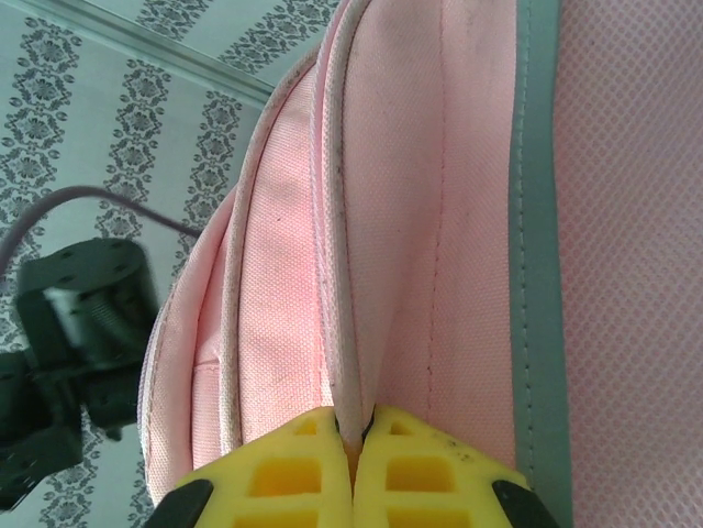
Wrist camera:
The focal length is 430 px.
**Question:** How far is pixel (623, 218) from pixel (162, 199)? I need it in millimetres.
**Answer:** 777 mm

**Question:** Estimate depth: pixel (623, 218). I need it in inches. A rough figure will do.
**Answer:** 3 in

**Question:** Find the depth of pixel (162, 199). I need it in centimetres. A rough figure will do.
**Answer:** 75 cm

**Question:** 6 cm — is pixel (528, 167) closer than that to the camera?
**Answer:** no

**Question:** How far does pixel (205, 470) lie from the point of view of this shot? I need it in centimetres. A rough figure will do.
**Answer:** 7 cm

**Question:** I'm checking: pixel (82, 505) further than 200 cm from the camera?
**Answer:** no

